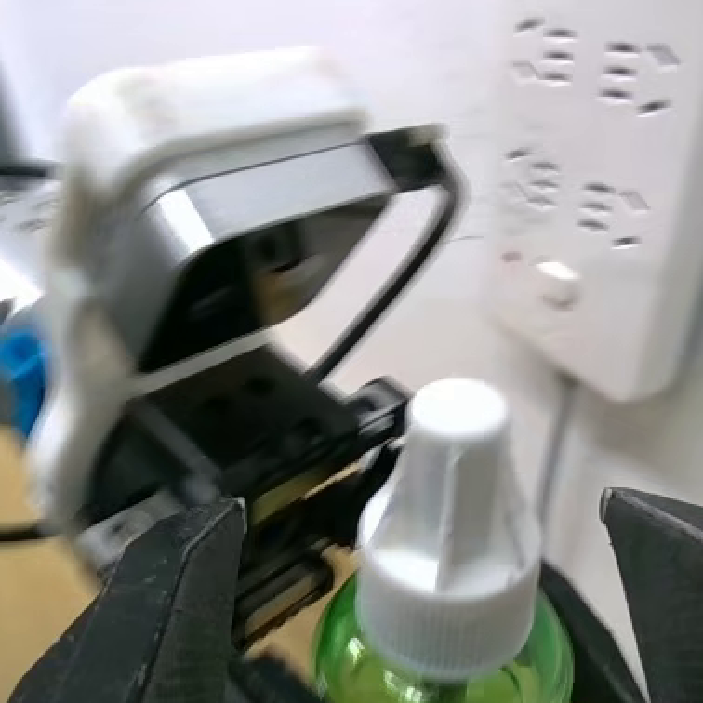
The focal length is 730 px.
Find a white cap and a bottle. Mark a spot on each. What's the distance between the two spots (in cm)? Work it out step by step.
White cap: pixel (449, 532), depth ≈ 10.9 cm
Bottle: pixel (445, 663), depth ≈ 12.0 cm
Offset across the image ≈ 2.3 cm
Depth offset = 12.0 - 10.9 = 1.1 cm
Straight-line distance = sqrt(offset across the image^2 + depth offset^2) = sqrt(2.3^2 + 1.1^2) = 2.5 cm
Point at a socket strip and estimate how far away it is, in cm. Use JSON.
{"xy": [627, 92], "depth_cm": 21.0}
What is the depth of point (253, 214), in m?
0.11
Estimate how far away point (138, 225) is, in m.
0.11
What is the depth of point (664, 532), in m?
0.09
